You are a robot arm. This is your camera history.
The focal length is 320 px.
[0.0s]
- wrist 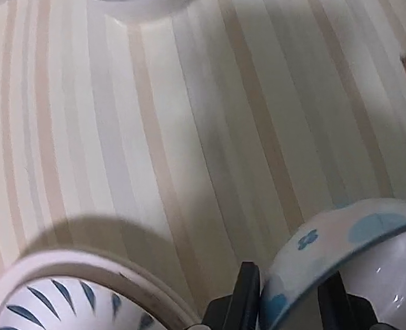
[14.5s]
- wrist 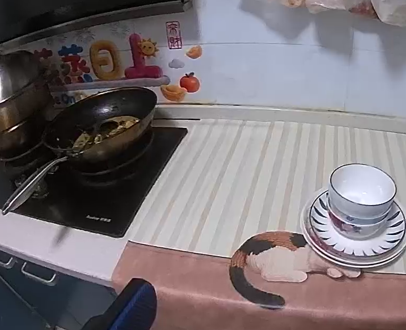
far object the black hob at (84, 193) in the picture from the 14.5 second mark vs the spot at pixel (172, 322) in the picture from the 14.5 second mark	The black hob at (84, 193) in the picture from the 14.5 second mark
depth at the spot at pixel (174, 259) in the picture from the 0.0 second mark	22.3 centimeters
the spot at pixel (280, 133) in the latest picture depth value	81.8 centimeters
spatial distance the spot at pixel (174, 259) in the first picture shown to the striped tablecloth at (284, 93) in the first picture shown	14.6 centimeters
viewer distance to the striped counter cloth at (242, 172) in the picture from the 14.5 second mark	72.7 centimeters
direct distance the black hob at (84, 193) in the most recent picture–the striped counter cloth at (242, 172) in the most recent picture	38.2 centimeters
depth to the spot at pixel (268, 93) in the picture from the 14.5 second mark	83.3 centimeters
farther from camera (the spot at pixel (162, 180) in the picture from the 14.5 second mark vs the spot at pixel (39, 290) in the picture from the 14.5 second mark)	The spot at pixel (39, 290) in the picture from the 14.5 second mark
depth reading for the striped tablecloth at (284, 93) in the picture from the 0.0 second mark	23.6 centimeters
